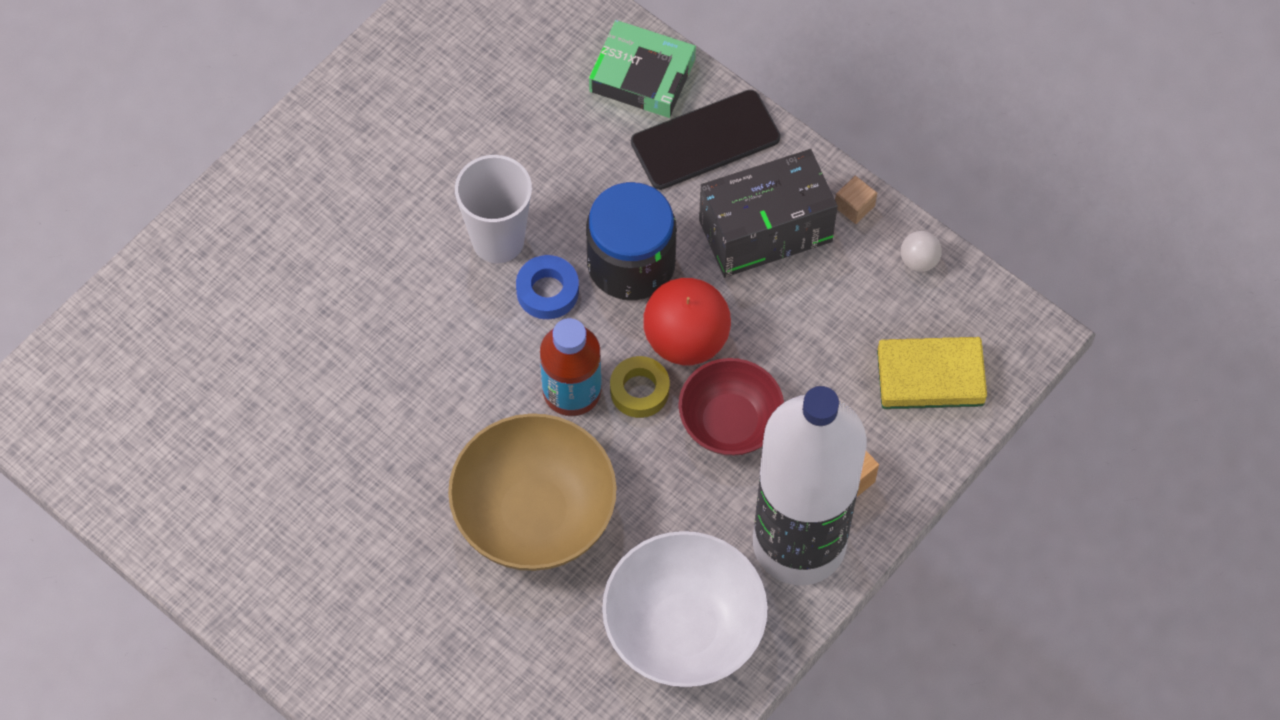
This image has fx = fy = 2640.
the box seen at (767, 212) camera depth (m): 2.54
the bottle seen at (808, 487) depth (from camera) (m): 2.24
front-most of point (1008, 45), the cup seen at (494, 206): cup seen at (494, 206)
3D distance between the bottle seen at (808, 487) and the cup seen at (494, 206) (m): 0.52
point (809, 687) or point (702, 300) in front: point (702, 300)
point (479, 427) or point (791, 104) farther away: point (791, 104)
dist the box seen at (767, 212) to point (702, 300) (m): 0.11
